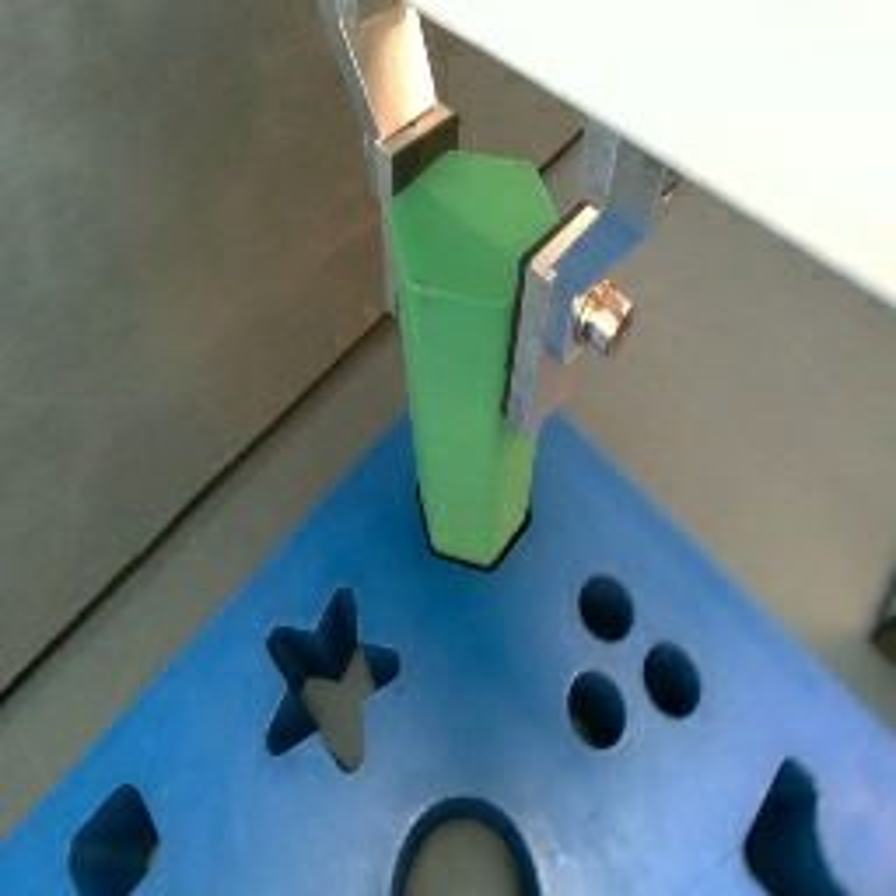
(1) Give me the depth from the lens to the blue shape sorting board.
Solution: Approx. 17.7 cm.
